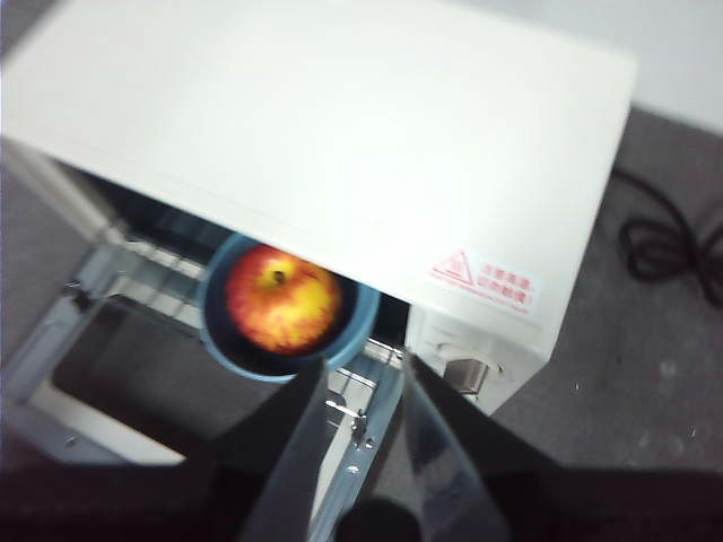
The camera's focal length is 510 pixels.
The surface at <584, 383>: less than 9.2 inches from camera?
No.

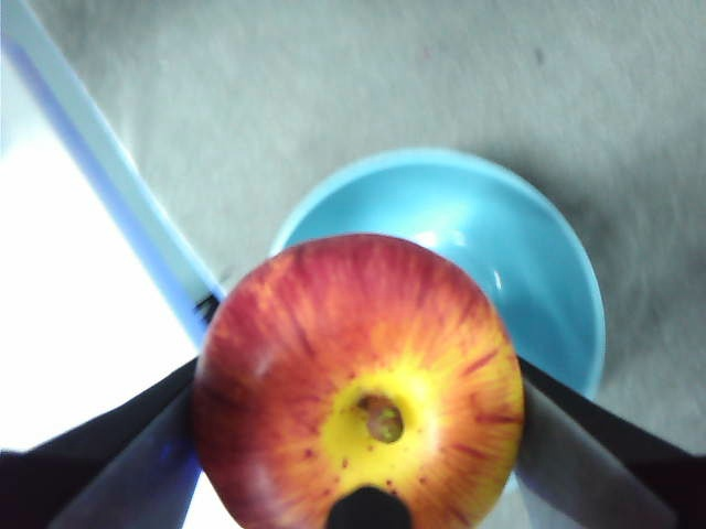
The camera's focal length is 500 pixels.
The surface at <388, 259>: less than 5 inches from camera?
Yes.

